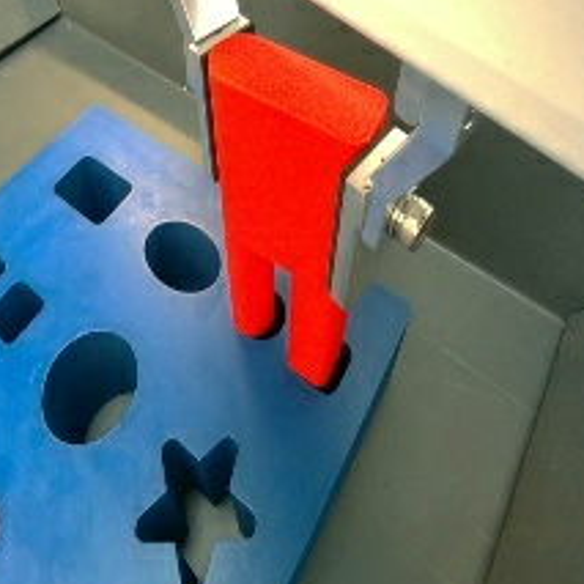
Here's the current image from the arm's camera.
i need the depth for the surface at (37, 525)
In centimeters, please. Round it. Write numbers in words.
sixteen centimetres
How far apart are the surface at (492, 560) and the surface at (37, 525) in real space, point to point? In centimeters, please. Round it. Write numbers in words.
twenty centimetres
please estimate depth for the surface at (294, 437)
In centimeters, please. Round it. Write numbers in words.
eighteen centimetres
